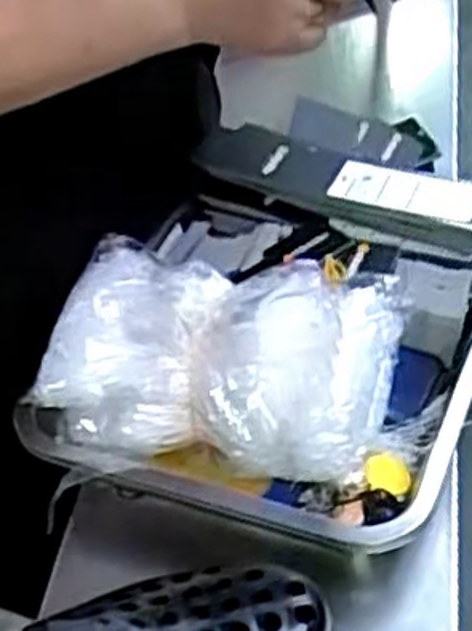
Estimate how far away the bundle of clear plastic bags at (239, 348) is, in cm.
63.4
